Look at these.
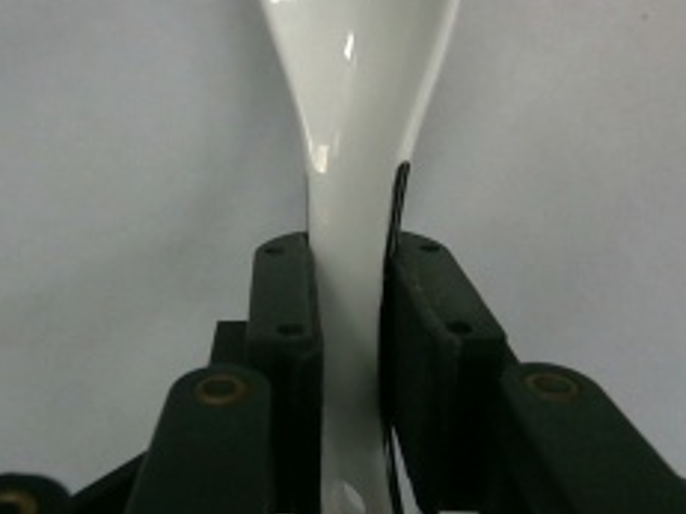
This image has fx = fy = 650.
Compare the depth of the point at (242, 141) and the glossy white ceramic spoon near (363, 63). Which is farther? The point at (242, 141).
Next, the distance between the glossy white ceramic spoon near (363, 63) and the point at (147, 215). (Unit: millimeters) Approx. 57 millimeters.
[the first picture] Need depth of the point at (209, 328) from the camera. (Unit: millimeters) Approx. 125 millimeters.
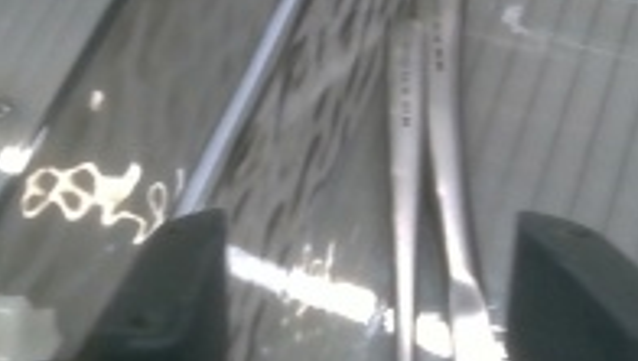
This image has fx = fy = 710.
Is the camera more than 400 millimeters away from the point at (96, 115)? No.
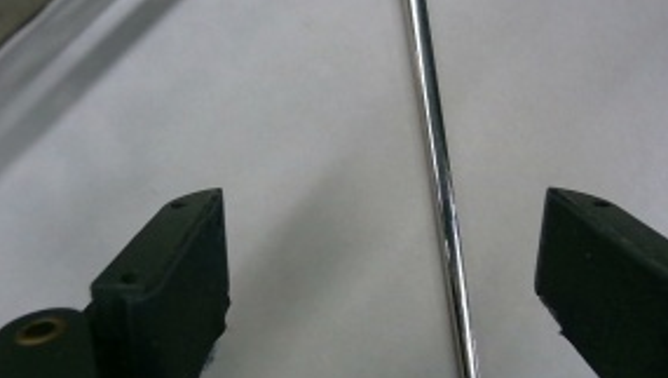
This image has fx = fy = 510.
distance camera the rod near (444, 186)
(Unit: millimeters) Approx. 155 millimeters.
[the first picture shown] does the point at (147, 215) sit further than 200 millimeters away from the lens No.
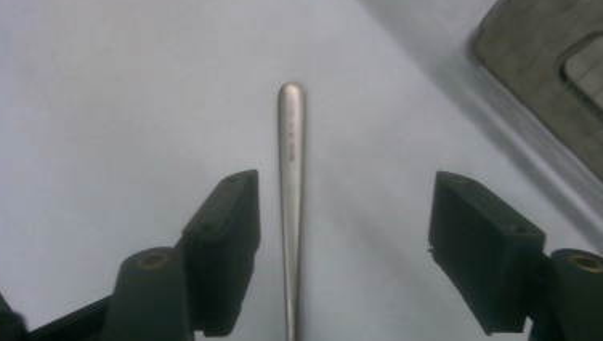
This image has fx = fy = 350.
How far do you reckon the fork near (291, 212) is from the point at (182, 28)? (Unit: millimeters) Approx. 109 millimeters.
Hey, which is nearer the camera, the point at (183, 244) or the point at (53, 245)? The point at (183, 244).
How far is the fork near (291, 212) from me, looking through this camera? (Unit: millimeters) Approx. 158 millimeters.
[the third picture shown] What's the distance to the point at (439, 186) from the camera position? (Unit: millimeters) Approx. 155 millimeters.
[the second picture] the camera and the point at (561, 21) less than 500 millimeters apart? Yes.
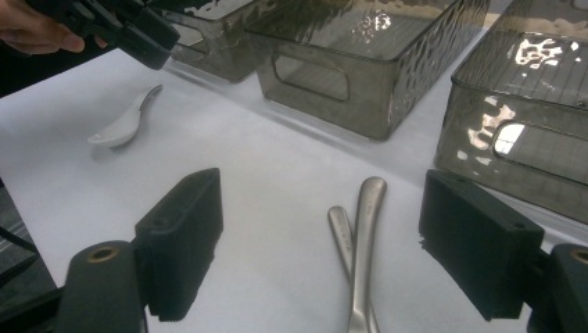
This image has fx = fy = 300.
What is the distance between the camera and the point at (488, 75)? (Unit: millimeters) Approx. 287 millimeters.
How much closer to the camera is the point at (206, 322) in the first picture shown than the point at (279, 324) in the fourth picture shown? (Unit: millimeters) 33 millimeters.
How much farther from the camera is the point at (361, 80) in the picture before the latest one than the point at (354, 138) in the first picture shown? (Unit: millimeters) 82 millimeters.
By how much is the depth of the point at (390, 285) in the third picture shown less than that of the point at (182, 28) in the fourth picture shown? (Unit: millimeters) 29 millimeters.
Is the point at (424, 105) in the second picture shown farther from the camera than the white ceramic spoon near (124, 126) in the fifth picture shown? No.
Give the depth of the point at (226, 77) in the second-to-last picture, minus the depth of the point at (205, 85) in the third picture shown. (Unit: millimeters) 25 millimeters.
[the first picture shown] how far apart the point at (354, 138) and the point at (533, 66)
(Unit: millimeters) Approx. 68 millimeters.
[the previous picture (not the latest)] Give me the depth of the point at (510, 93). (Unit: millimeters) Approx. 162 millimeters.
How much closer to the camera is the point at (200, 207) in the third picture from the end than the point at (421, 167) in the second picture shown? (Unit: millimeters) 129 millimeters.
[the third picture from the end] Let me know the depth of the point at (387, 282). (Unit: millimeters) Approx. 149 millimeters.
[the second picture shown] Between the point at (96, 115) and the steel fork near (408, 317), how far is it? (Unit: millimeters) Approx. 99 millimeters.
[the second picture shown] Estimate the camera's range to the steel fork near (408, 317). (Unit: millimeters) Approx. 196 millimeters.
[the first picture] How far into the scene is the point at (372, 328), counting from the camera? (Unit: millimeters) Approx. 91 millimeters.
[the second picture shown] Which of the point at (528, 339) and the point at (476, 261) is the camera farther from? The point at (476, 261).
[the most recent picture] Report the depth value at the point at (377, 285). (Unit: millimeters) Approx. 181 millimeters.
